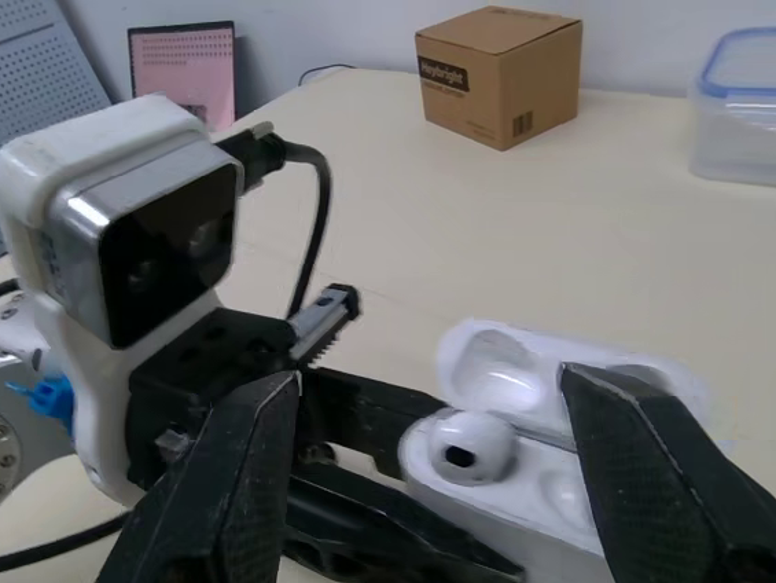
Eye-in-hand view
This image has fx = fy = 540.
Were both items moved onto the same ray from the camera without changing their distances, which would be the occluder, the lid at 493,30 or the white earbud at 473,446?
Answer:
the white earbud
If the camera fired its flash, would the lid at 493,30 catch more of that light than the white earbud at 473,446?
Answer:
no
